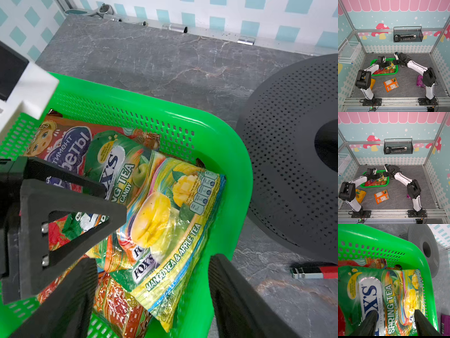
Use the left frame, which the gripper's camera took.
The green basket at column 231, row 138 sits 0.136m from the gripper's fingertips.
